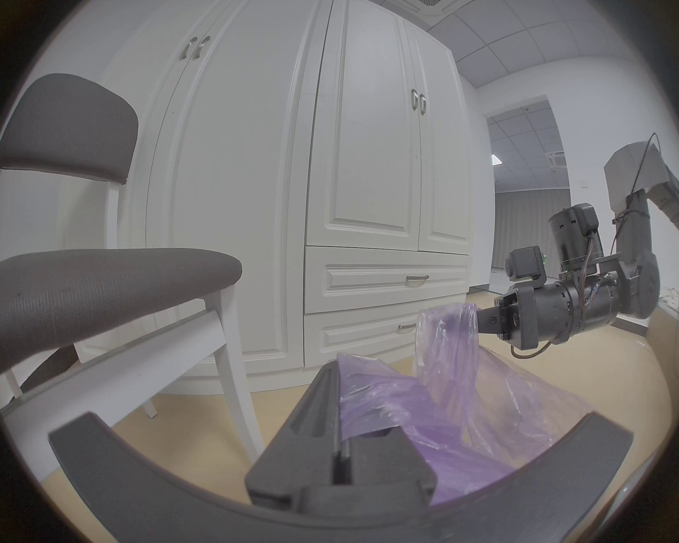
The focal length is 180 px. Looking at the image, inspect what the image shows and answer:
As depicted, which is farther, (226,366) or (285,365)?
(285,365)

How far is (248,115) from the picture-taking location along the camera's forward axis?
339 millimetres

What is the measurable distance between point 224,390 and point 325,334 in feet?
1.187

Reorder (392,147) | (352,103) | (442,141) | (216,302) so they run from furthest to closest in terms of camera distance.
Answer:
1. (442,141)
2. (392,147)
3. (352,103)
4. (216,302)

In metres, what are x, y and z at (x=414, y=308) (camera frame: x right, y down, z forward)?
(0.285, 0.135, 0.652)

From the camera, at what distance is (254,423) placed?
8.13 inches

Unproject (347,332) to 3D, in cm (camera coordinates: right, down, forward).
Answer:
(2.6, 18.7, 55.3)

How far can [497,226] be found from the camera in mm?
4365

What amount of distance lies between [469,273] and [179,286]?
3.260ft

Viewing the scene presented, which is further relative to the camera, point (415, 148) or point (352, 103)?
point (415, 148)

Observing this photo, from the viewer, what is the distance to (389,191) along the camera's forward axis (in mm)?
530

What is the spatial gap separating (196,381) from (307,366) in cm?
33.8

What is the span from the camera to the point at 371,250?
53.1 centimetres

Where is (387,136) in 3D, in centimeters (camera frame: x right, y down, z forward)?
(15.5, -43.6, 49.6)

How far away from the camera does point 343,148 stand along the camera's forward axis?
0.450 meters

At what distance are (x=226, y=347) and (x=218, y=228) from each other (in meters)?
0.311

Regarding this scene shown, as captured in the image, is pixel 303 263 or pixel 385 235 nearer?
pixel 303 263

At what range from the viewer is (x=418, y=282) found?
63.1 centimetres

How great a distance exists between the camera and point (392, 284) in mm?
583

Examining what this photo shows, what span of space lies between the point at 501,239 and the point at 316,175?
20.493 feet

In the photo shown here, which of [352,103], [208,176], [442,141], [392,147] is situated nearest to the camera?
[208,176]

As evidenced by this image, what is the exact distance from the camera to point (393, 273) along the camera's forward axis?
0.577 m

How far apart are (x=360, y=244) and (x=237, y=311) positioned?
0.375m
